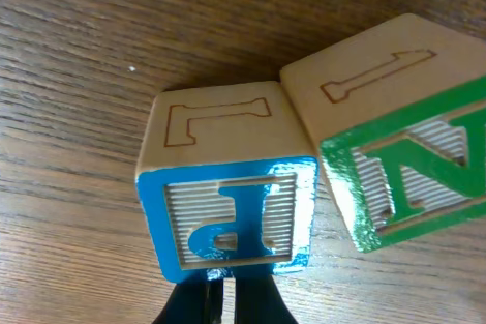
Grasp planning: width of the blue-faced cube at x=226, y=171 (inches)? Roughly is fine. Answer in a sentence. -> For the blue-faced cube at x=226, y=171, the width is 1 inch.
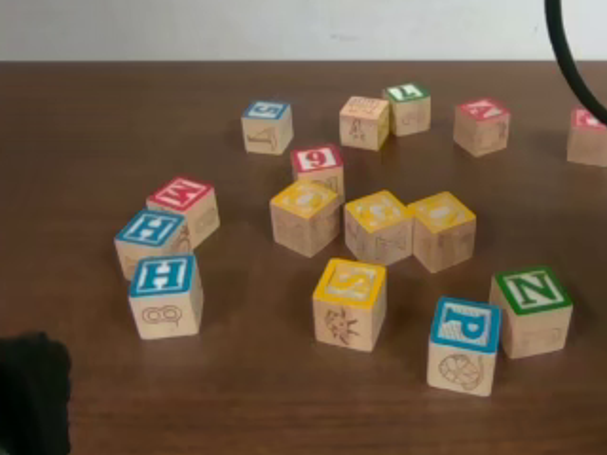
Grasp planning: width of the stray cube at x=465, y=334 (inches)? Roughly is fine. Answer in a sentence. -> For the stray cube at x=465, y=334, the width is 1 inch.
